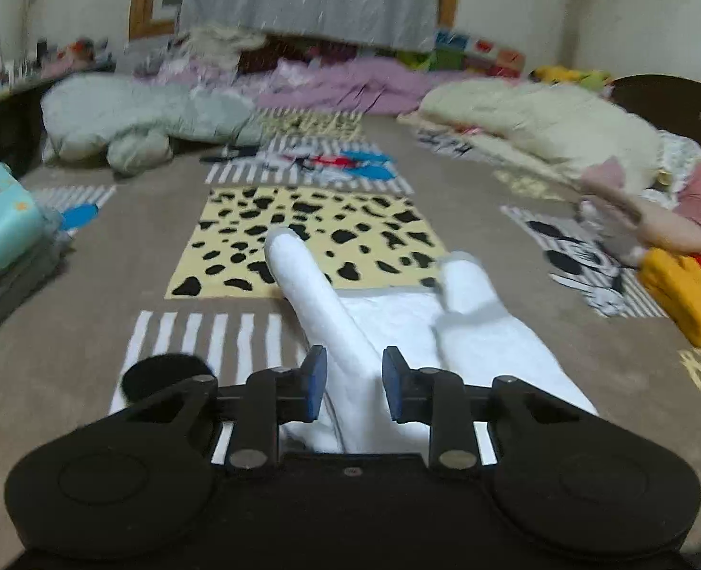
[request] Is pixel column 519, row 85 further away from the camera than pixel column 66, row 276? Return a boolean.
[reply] true
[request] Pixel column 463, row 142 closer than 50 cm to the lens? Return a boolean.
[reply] false
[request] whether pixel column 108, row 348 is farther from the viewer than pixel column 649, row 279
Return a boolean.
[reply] false
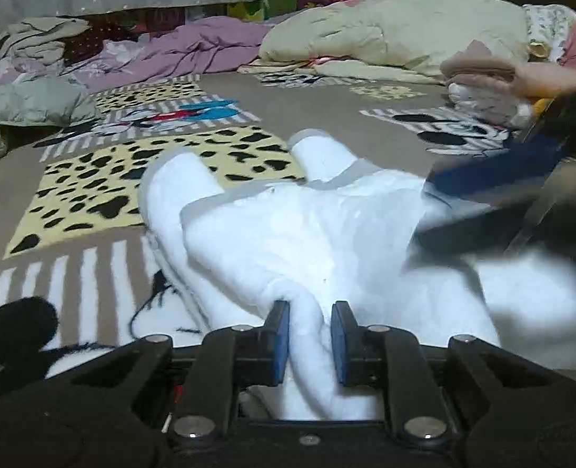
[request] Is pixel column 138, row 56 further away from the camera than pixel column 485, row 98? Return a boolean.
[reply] true
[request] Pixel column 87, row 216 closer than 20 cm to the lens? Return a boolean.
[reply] false
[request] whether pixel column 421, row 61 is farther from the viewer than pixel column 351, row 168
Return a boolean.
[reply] true
